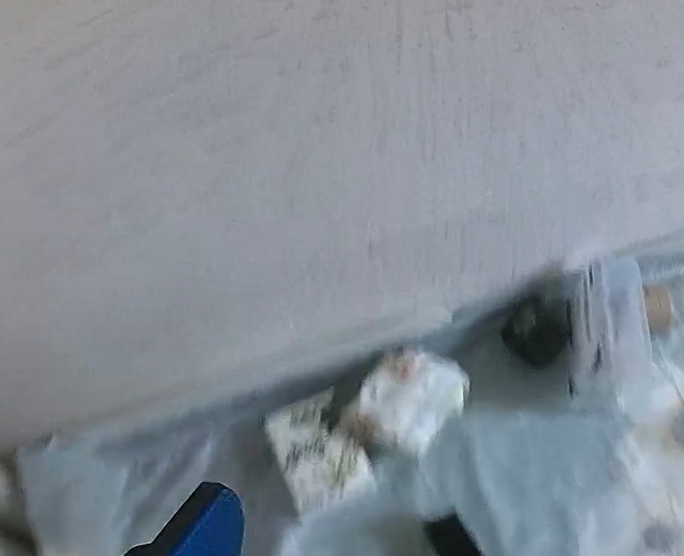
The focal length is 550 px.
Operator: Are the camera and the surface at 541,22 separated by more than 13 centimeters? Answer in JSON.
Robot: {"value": true}
